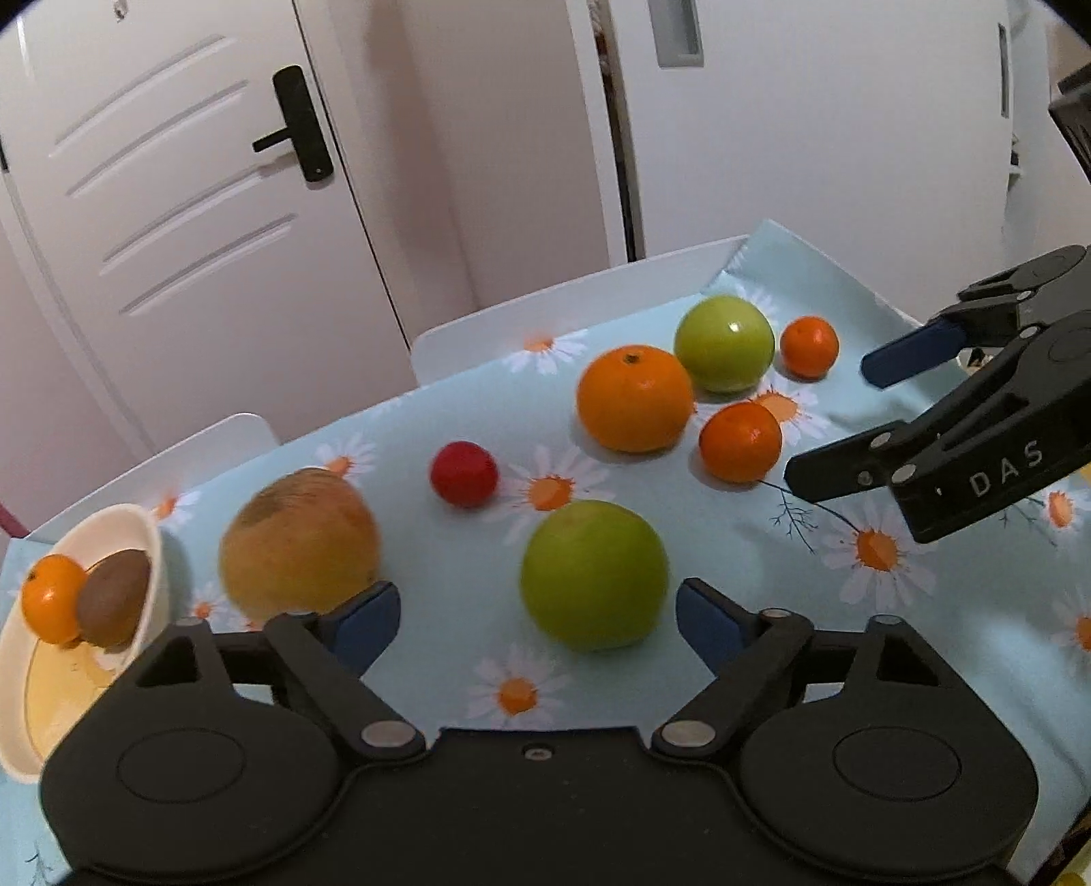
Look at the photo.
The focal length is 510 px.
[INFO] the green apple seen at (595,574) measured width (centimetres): 5.0
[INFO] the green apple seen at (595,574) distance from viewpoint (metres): 0.162
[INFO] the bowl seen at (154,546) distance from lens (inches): 8.8
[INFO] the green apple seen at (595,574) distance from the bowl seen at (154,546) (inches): 9.5
